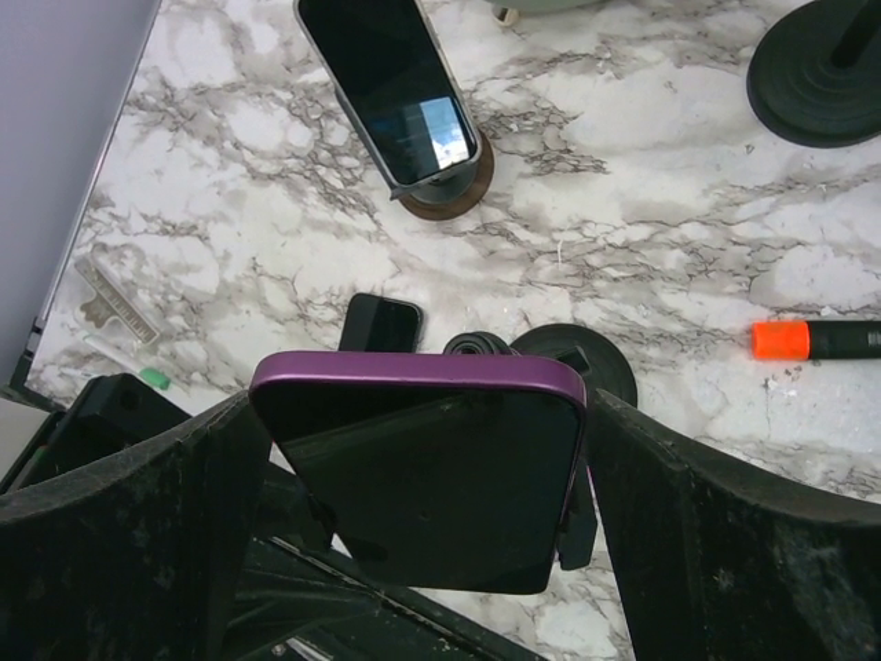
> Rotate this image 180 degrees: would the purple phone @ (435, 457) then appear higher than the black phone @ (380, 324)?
Yes
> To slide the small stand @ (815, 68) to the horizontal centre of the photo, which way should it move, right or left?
Left
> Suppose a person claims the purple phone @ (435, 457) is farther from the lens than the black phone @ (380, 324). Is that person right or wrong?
Wrong
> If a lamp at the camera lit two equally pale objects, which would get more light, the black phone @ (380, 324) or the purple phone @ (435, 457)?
The purple phone
